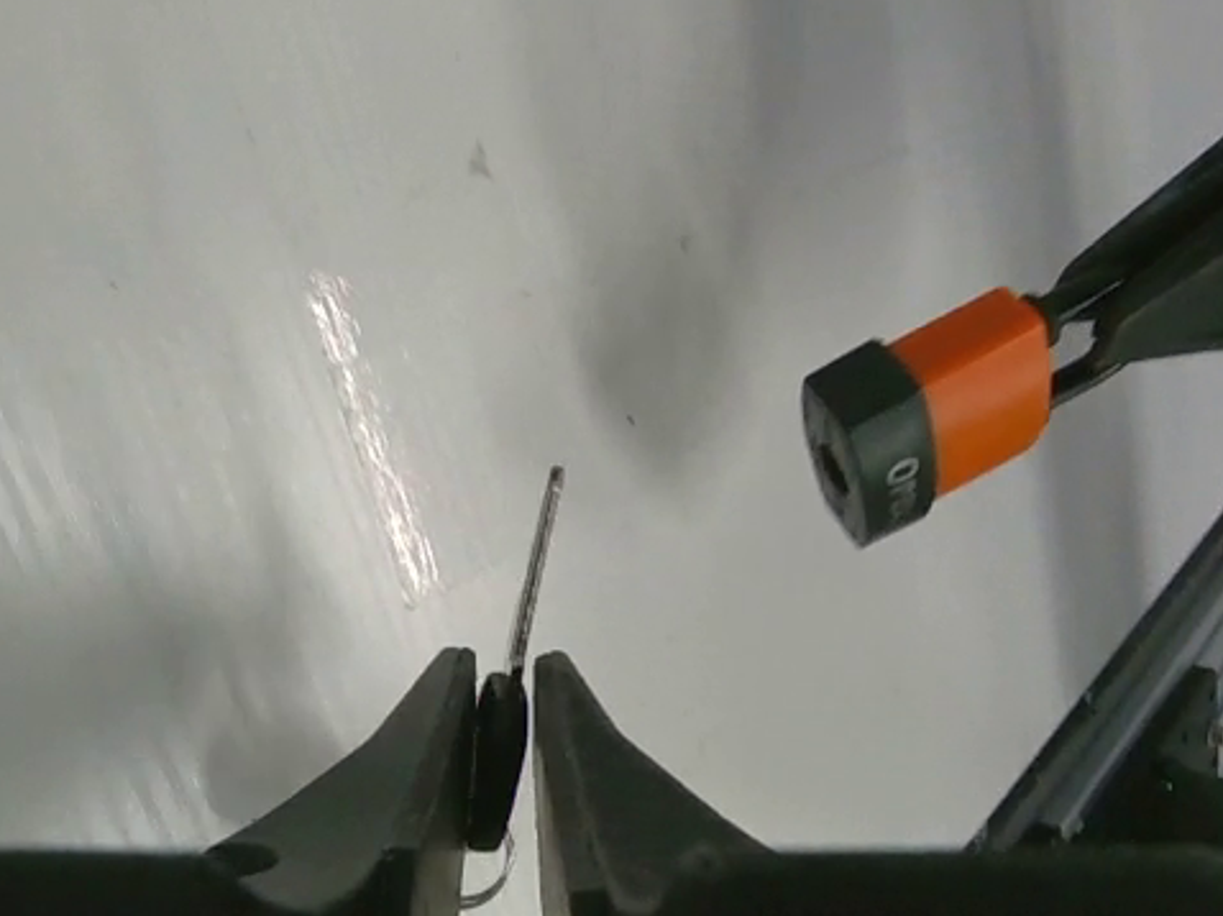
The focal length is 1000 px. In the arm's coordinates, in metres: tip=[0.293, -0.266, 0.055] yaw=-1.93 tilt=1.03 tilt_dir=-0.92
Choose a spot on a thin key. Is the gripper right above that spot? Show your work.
Thin key: pixel (553, 482)
Spot straight below the gripper: (336, 634)
Gap right in the picture ≈ 0.052 m
Gap up in the picture ≈ 0.028 m
Picture right, in the arm's axes = (cos(yaw), sin(yaw)) = (cos(-1.93), sin(-1.93)) = (-0.352, -0.936)
Picture up, in the arm's axes = (-sin(yaw), cos(yaw)) = (0.936, -0.352)
Move = gap right * picture right + gap up * picture up = 0.052 * (-0.352, -0.936) + 0.028 * (0.936, -0.352) = (0.008, -0.059) m
Target = tip + move = (0.293, -0.266) + (0.008, -0.059) = (0.301, -0.325) m
Distance to move = sqrt(0.008^2 + (-0.059)^2) = 0.060 m
Lined up (within 0.02 m)? 0.060 >= 0.02, so no
